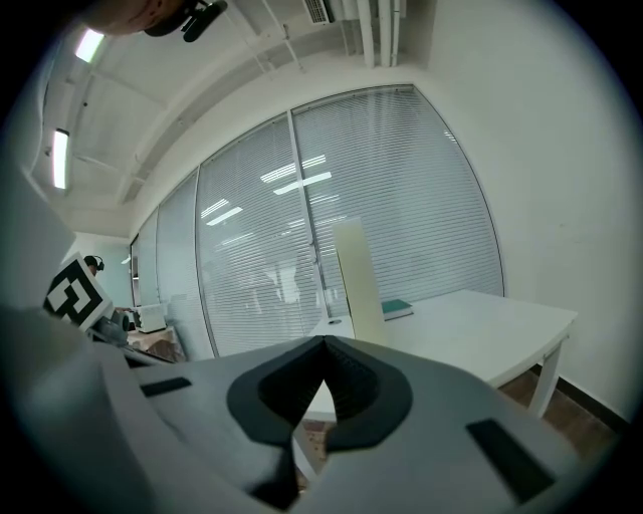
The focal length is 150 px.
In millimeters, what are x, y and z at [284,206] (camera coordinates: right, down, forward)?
(-246, -332, 929)

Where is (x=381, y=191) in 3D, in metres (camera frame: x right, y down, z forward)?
(0.323, -0.374, 0.778)

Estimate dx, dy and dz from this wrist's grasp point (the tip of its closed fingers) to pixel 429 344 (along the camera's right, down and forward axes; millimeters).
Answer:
(280, 171, 207)

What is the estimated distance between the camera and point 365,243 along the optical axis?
26.8 centimetres

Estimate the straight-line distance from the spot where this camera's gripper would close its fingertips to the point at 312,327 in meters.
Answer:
0.826

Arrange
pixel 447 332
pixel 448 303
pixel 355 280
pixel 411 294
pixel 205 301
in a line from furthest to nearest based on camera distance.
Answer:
pixel 205 301 > pixel 411 294 > pixel 448 303 > pixel 447 332 > pixel 355 280

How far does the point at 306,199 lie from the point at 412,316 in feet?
2.706

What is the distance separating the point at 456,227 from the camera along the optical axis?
0.659m

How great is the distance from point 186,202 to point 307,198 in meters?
1.505

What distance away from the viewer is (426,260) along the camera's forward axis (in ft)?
2.302

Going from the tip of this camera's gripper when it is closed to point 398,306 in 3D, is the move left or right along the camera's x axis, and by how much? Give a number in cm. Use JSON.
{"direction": "right", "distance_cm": 33.6}

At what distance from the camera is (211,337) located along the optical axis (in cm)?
108.6

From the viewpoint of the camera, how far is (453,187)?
2.178 ft

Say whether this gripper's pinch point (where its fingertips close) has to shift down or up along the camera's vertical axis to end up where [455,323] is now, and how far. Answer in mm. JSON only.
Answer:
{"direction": "down", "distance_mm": 152}

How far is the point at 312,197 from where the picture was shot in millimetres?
884

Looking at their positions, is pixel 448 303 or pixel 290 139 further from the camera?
pixel 290 139

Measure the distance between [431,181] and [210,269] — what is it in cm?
169.4

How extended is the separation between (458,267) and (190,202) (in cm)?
231.6

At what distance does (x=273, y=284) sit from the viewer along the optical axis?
926 mm

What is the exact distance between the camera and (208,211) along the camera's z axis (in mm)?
1146

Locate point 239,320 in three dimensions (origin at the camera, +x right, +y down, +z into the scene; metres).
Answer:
(-0.621, 0.466, 1.000)

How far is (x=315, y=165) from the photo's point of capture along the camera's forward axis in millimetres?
890

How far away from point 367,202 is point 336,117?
28.87 inches

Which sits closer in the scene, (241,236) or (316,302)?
(316,302)

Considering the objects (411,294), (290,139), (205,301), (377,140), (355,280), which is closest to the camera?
(355,280)

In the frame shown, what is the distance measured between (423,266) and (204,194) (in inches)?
73.12
